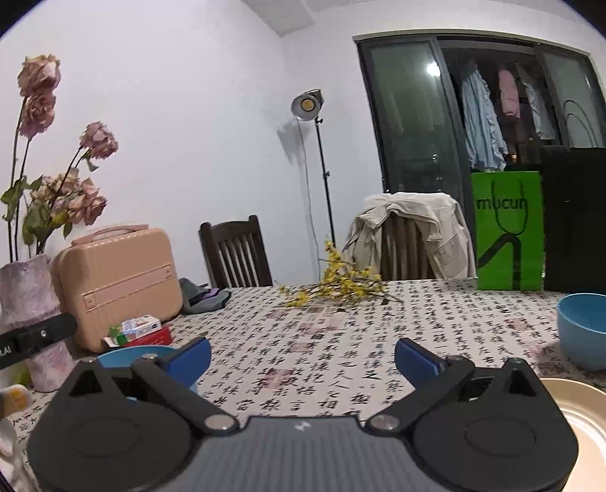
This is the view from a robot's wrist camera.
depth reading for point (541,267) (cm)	48
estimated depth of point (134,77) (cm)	70
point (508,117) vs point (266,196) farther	point (508,117)
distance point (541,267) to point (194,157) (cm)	124
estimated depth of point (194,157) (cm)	104
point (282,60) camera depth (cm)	186
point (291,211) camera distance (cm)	192
